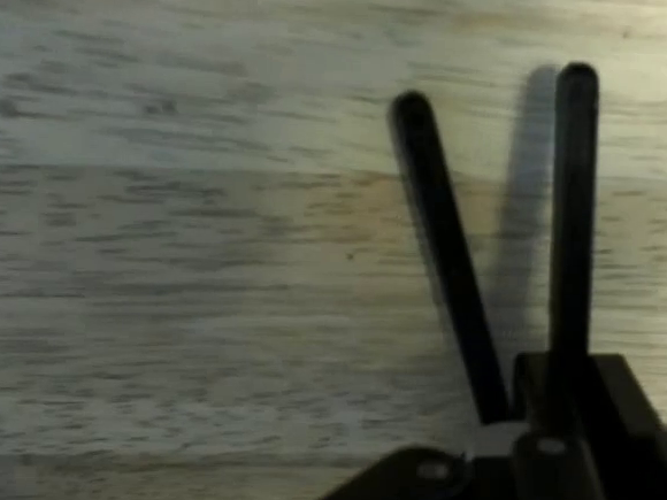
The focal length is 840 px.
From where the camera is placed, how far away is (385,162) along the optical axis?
168mm

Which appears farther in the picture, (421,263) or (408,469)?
(421,263)

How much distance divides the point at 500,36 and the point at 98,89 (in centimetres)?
7.6

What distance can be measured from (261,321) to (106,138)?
0.047m

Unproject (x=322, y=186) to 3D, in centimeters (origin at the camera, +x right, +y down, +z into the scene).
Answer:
(-0.2, -1.2, 17.0)

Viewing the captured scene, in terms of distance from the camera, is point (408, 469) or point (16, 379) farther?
point (16, 379)

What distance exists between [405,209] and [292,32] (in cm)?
4.0

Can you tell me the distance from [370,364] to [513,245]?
0.040 metres

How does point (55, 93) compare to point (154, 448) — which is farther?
point (154, 448)

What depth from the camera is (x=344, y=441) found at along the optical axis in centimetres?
18.6

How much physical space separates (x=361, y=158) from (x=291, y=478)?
0.244ft

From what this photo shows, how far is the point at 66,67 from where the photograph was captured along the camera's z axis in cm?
16.4

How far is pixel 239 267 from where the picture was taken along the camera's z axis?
0.573ft

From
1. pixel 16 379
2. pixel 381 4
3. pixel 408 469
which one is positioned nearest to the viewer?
pixel 408 469

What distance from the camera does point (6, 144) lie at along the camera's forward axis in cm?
16.8

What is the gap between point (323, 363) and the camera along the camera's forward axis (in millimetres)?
181

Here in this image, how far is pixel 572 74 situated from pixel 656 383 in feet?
0.239

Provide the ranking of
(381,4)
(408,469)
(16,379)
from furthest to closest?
(16,379) → (381,4) → (408,469)

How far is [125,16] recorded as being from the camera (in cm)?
16.2

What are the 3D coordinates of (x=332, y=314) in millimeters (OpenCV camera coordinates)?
(0, 14, 177)

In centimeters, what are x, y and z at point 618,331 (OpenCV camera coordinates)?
(6.2, 1.8, 17.9)

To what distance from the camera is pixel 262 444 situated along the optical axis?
0.612 ft

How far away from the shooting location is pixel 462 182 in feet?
0.555
